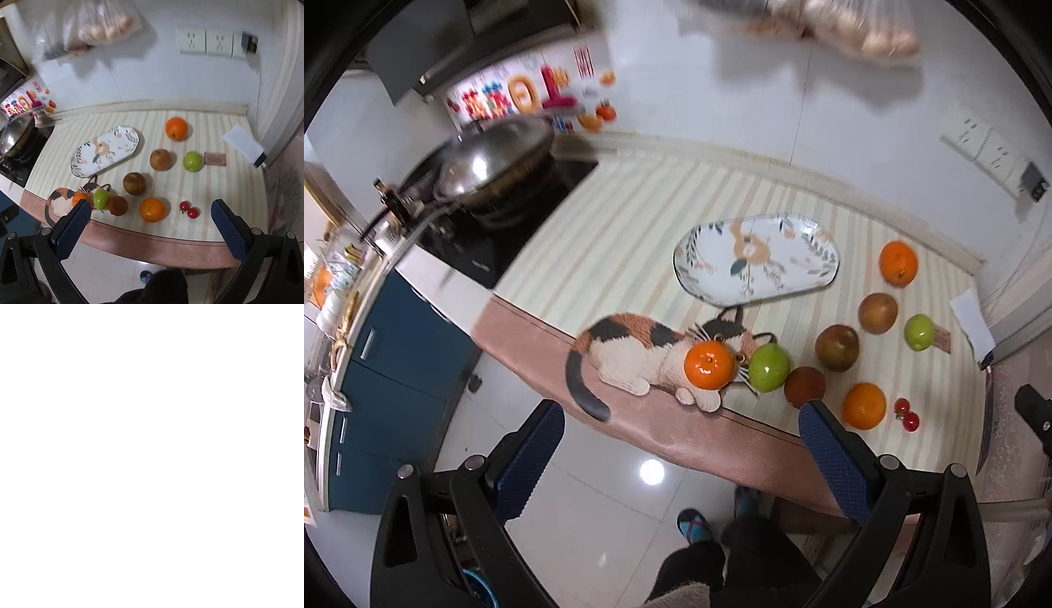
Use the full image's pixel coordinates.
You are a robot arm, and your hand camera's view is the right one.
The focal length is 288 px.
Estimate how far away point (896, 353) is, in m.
0.369
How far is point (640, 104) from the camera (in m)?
0.508
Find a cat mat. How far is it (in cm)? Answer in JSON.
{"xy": [631, 355], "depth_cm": 40.0}
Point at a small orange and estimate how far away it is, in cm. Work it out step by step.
Position in the image: (708, 365)
Edges: (686, 355), (735, 375)
Size in pixels = sqrt((735 - 686)^2 + (375 - 355)^2) = 53 px
True size: about 6.6 cm
Depth = focal length * true size / size in pixels = 288 * 6.6 / 53 = 35.9 cm
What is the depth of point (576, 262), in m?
0.483
